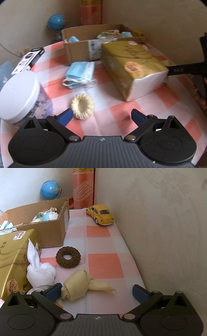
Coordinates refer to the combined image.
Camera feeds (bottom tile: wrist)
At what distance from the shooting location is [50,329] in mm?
40

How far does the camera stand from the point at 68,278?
0.418 feet

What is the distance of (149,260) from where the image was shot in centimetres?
15.6

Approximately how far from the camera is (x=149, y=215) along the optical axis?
14.5 cm

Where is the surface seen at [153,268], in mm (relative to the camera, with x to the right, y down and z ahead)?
(73, 24, 144)

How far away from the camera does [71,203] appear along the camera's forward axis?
0.941 meters

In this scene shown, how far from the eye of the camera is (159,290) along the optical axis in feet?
0.420

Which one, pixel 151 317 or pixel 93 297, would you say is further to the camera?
pixel 93 297

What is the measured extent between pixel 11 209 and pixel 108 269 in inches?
13.60

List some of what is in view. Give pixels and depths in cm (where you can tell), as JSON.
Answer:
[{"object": "knotted cream cloth", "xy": [78, 285], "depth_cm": 12.4}, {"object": "yellow toy car", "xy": [101, 215], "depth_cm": 27.3}, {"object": "knotted white cloth", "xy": [40, 273], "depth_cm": 12.4}, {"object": "brown scrunchie", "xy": [68, 259]}]

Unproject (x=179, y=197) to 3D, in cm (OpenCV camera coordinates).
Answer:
(8.1, -6.0, 8.4)

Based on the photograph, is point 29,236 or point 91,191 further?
point 91,191

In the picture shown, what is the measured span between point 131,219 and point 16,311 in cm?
22.2

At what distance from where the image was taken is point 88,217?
12.72 inches

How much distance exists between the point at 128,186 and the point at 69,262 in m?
0.193

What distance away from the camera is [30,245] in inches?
5.13

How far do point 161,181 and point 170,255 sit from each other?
95mm

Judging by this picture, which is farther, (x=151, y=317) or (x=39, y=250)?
(x=39, y=250)
